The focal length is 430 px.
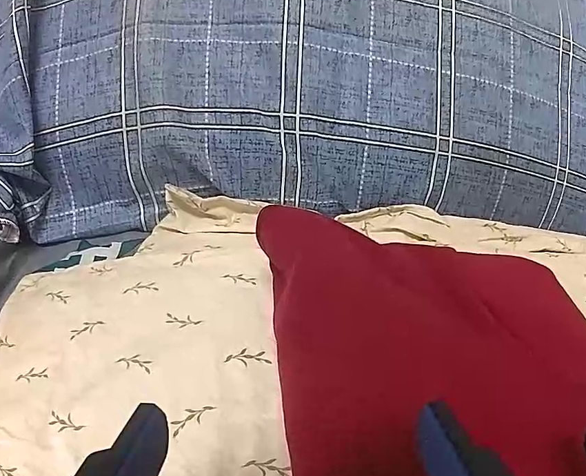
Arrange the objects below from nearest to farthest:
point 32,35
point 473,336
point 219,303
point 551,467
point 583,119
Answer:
point 551,467 < point 473,336 < point 219,303 < point 32,35 < point 583,119

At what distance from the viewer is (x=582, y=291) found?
0.324 metres

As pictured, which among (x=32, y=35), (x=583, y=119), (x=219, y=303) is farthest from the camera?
(x=583, y=119)

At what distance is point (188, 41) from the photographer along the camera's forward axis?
0.345 meters

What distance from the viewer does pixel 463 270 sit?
231 mm

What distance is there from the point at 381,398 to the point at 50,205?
36.3 cm

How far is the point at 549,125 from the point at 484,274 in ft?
0.899

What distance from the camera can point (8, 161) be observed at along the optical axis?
0.316m

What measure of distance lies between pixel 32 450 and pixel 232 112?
0.300m

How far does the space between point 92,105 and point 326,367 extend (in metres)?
0.319

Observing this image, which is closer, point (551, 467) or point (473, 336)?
point (551, 467)

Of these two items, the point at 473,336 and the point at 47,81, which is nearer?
the point at 473,336

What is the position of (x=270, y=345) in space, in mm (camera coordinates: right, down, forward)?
(-13, 63, 244)

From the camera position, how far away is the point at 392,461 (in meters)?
0.128

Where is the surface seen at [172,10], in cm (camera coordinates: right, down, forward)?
(-10.8, -21.2, 33.7)

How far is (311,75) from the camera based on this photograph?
359mm

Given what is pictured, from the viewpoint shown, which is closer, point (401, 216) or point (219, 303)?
point (219, 303)

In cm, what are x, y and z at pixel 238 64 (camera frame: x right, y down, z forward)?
(-4.7, -15.5, 35.3)

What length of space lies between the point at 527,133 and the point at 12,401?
0.501 meters

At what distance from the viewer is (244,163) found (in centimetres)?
37.2

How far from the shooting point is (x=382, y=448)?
132 millimetres

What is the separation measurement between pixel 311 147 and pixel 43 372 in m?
0.280

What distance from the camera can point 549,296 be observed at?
0.212 metres
